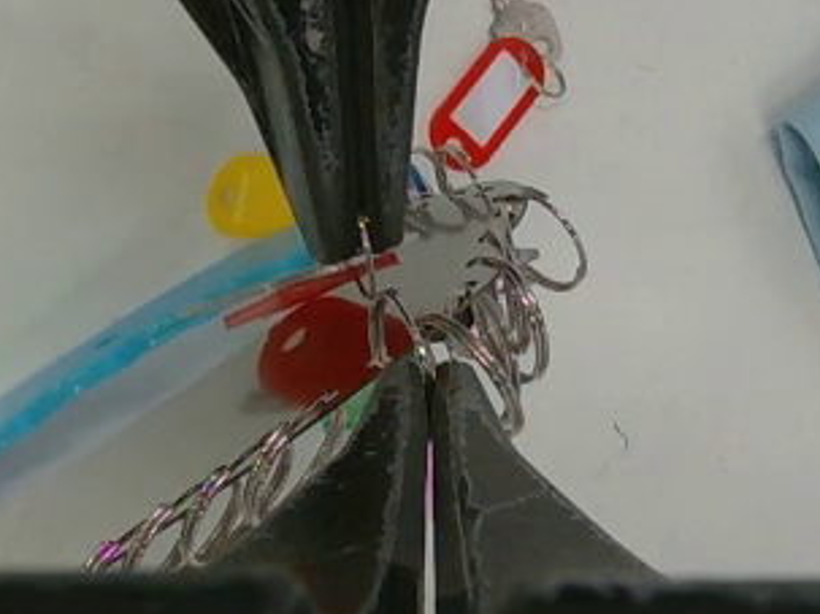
Which of the red tag at (496, 90) or the yellow tag at (244, 198) leaves more empty space between itself and the top of the image?
(A) the yellow tag
(B) the red tag
=> A
If the red tag at (496, 90) and the yellow tag at (244, 198) were packed into a tray keeping their left-to-right order from the photo, which end would the yellow tag at (244, 198) go in, left or right?
(A) right
(B) left
=> B
If a detector's box slid from the yellow tag at (244, 198) onto the red tag at (496, 90) by mistake, did it slide left or right?
(A) left
(B) right
=> B
